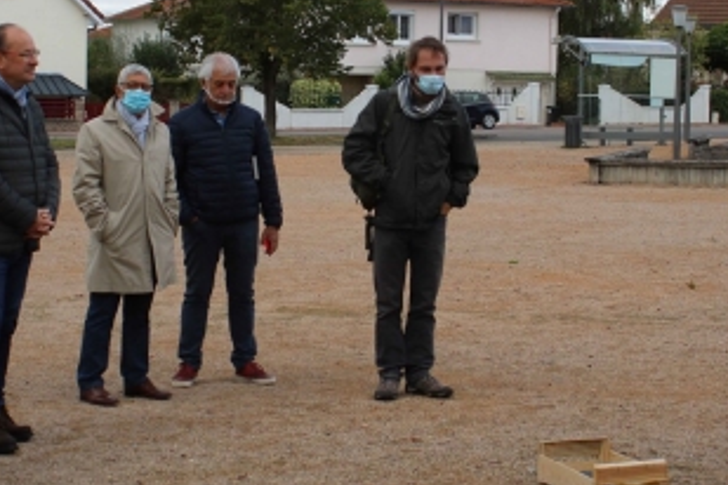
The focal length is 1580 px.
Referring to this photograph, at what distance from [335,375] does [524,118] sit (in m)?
57.2

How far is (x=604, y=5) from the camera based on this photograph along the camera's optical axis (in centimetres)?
7570

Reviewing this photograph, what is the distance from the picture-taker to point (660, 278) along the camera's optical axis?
13512mm

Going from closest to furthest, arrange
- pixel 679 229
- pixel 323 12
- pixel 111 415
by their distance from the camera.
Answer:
1. pixel 111 415
2. pixel 679 229
3. pixel 323 12

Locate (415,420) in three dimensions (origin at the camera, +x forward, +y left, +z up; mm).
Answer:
(7813, -253, -873)

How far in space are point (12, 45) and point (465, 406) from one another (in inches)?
116

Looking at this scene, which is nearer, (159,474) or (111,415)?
(159,474)

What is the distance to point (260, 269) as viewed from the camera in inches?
562

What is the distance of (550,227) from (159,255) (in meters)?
10.4

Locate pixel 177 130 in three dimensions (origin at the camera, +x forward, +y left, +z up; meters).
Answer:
(8.75, 1.04, 0.62)

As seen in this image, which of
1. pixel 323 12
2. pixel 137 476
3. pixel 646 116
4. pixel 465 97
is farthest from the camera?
pixel 465 97

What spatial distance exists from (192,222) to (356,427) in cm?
176

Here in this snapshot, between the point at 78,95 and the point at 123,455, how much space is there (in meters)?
48.3

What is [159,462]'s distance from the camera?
693 cm

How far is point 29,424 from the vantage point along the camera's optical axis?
7.78 meters

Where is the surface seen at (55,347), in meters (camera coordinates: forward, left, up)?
(10.16, 2.00, -0.68)

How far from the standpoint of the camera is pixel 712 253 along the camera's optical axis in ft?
50.2

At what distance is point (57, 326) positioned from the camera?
11048mm

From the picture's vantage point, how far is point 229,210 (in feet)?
28.6

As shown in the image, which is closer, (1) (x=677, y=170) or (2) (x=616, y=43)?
(1) (x=677, y=170)

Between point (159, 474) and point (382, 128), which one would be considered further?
point (382, 128)

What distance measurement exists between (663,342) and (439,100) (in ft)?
9.13

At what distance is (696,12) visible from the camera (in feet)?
245
